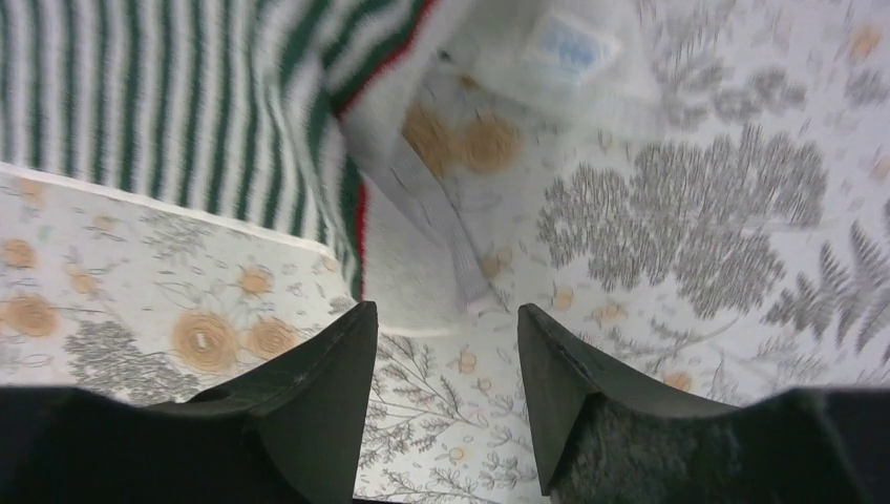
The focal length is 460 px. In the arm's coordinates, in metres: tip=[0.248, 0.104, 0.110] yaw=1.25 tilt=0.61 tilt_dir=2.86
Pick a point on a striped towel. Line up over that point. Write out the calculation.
Striped towel: pixel (217, 107)
Going straight down, the gripper lands at: (453, 238)
Offset right in the image: about -0.125 m
Offset up in the image: about 0.068 m
Image right, in the arm's axes = (cos(yaw), sin(yaw)) = (cos(1.25), sin(1.25)) = (0.315, 0.949)
Image up, in the arm's axes = (-sin(yaw), cos(yaw)) = (-0.949, 0.315)
Move = offset right * image right + offset up * image up = -0.125 * (0.315, 0.949) + 0.068 * (-0.949, 0.315) = (-0.104, -0.097) m
Goal = tip + move = (0.248, 0.104) + (-0.104, -0.097) = (0.144, 0.007) m
Distance to move = sqrt((-0.104)^2 + (-0.097)^2) = 0.142 m
Lined up before moving (within 0.02 m)? 0.142 >= 0.02, so no
